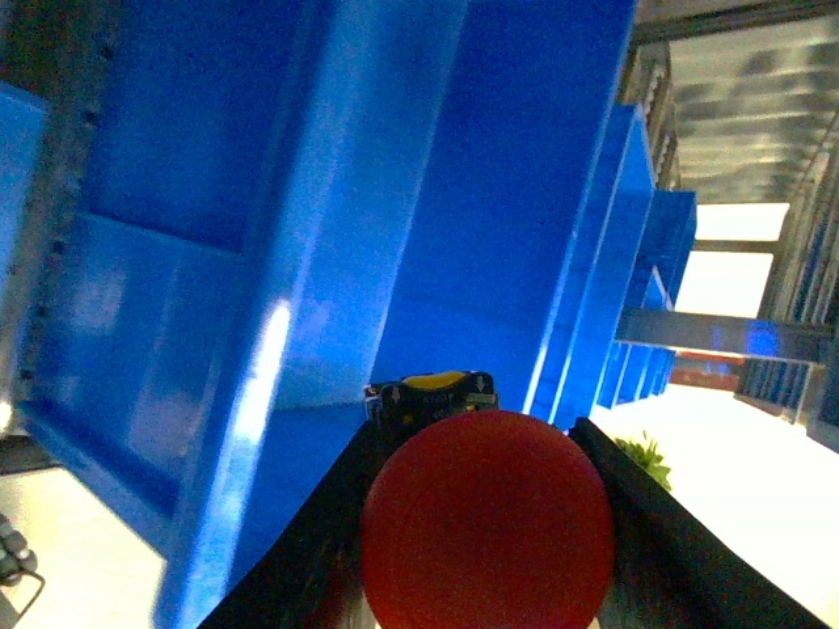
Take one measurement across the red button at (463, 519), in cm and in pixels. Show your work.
Physical size ≈ 3.5 cm
Edge pixels: (362, 519), (611, 519)
Apparent size = 611 - 362 = 249 px
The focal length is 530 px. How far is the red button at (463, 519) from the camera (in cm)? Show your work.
Distance = focal length * physical size / apparent size = 530 * 3.5 / 249 = 7.4 cm
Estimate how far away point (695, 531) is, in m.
0.069
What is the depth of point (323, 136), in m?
0.176
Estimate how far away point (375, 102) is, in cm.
46.2
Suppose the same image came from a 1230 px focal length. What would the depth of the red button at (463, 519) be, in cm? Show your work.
Distance = focal length * physical size / apparent size = 1230 * 3.5 / 249 = 17.3 cm
